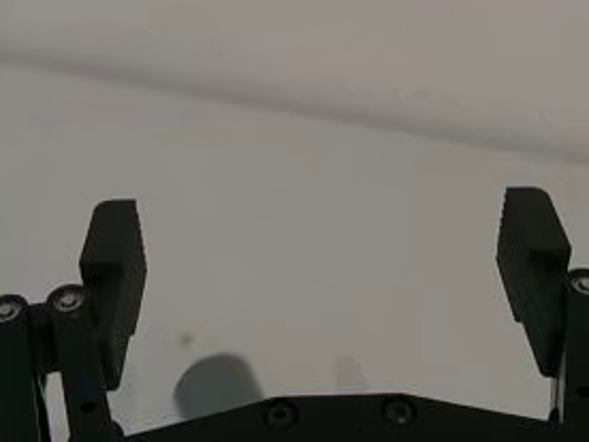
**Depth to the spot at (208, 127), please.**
Its depth is about 41 cm.

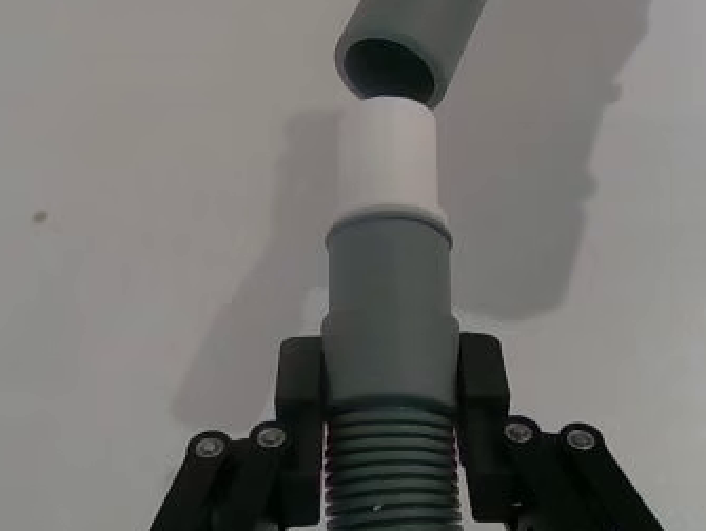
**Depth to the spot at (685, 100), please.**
Its depth is about 38 cm.

